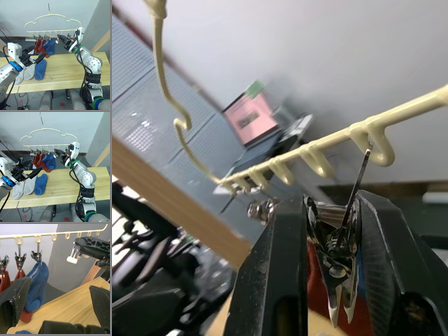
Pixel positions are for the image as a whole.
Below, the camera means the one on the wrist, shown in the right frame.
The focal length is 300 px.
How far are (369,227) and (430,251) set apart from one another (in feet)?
0.062

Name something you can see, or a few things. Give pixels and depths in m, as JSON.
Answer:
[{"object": "free metal clip", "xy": [338, 252], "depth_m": 0.099}]

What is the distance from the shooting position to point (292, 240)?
72 mm

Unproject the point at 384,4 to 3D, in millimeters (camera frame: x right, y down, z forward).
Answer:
(289, -451, 809)

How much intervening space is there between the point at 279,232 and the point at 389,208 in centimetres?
3.1

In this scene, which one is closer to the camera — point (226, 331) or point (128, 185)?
point (226, 331)

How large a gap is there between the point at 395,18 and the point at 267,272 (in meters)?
0.930

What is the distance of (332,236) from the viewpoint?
0.102 metres

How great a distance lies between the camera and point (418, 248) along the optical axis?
0.218ft

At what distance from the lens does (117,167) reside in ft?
1.610

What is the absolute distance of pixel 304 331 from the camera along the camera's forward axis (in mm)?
60

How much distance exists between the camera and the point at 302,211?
8.4 cm

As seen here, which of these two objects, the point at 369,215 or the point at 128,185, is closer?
the point at 369,215

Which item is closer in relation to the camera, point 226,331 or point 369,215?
point 226,331

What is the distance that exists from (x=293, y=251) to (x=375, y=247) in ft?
0.075

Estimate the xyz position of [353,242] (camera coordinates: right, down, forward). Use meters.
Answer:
(0.024, 0.024, 0.096)

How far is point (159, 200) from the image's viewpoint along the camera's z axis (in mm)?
505

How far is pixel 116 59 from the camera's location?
58.26 inches
